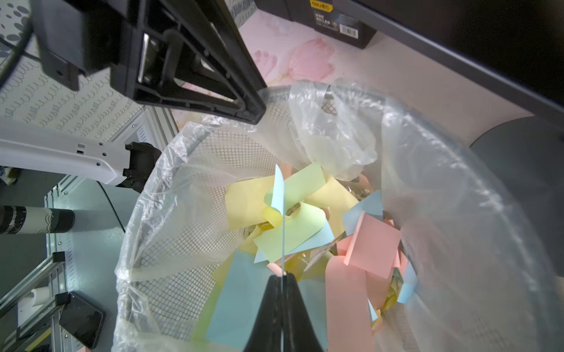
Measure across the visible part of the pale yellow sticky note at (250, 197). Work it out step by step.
Actual size ≈ 4.9 cm
Opposite edges: (247, 180), (255, 224)
Size in the image = √((255 - 247)² + (224 - 180)²) = 45 px
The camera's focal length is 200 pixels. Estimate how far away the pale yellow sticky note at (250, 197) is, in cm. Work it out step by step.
Depth = focal length · actual size / size in the image = 200 · 4.9 / 45 = 21.8 cm
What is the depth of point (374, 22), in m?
0.207
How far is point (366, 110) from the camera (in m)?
0.113
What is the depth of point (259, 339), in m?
0.060
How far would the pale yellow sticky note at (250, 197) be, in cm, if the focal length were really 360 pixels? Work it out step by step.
Depth = focal length · actual size / size in the image = 360 · 4.9 / 45 = 39.2 cm
